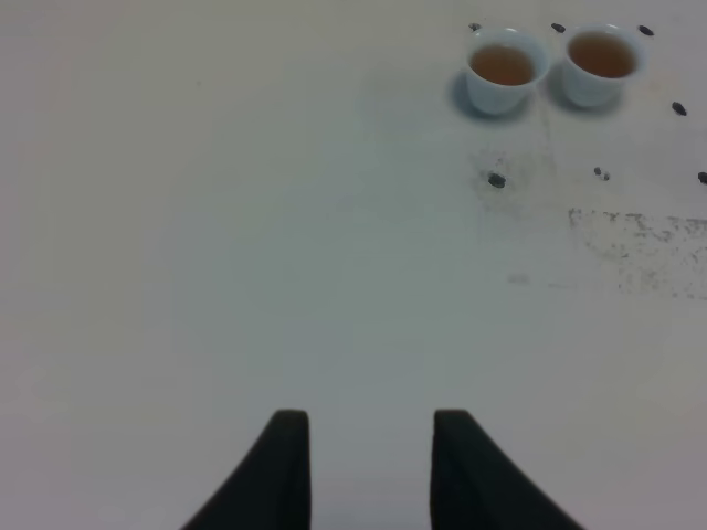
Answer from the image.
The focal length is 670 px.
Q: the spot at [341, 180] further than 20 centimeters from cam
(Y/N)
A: Y.
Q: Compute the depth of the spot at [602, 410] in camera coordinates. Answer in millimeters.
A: Maybe 369 millimeters.
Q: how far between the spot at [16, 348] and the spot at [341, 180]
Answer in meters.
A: I get 0.212 meters.
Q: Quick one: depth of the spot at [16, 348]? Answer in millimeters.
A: Somewhere near 360 millimeters.
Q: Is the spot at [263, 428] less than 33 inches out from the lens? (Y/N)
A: Y.
